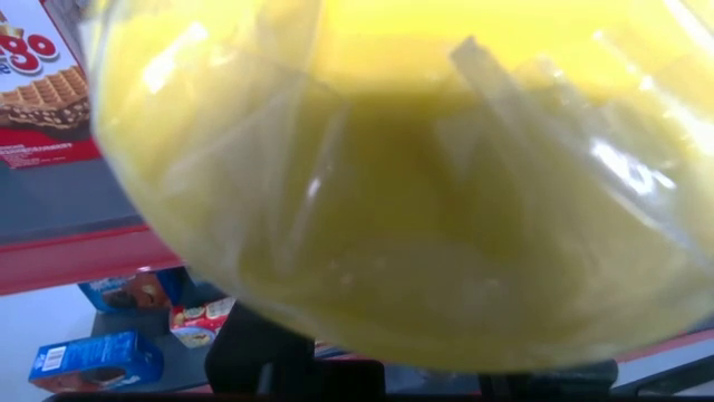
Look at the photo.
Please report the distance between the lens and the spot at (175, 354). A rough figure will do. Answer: 59 cm
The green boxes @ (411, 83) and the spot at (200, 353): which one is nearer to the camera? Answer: No green boxes in view, so I can't say.
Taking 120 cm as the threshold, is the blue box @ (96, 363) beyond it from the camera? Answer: No
